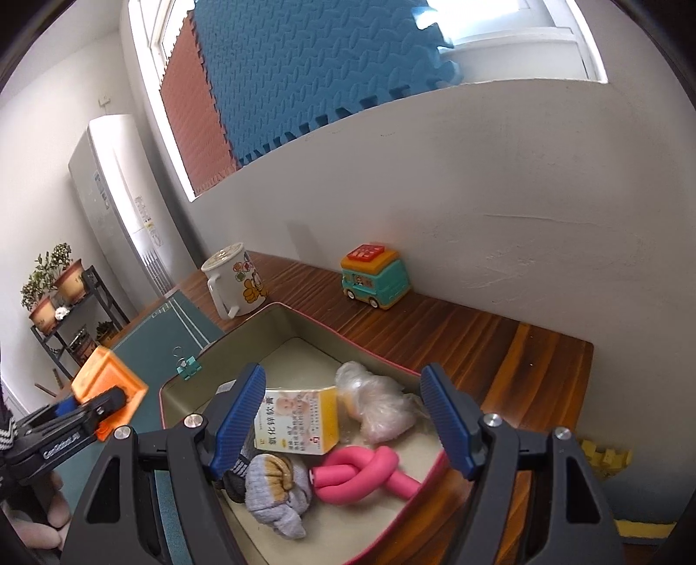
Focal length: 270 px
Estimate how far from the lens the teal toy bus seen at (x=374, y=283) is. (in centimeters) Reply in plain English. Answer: The camera sees the teal toy bus seen at (x=374, y=283) at a depth of 30.4 cm.
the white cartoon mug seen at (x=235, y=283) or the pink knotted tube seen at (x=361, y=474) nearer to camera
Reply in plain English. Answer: Of the white cartoon mug seen at (x=235, y=283) and the pink knotted tube seen at (x=361, y=474), the one in front from the camera's view is the pink knotted tube.
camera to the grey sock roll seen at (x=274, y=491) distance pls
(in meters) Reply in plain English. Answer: The depth of the grey sock roll seen at (x=274, y=491) is 0.136 m.
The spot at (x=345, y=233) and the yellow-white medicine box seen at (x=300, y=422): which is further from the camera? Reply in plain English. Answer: Looking at the spot at (x=345, y=233) and the yellow-white medicine box seen at (x=300, y=422), the one further back is the spot at (x=345, y=233).
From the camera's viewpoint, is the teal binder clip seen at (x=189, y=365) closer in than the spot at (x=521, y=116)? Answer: no
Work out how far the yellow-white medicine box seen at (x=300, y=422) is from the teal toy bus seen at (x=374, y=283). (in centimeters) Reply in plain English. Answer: The real-world distance between the yellow-white medicine box seen at (x=300, y=422) and the teal toy bus seen at (x=374, y=283) is approximately 18.7 cm.
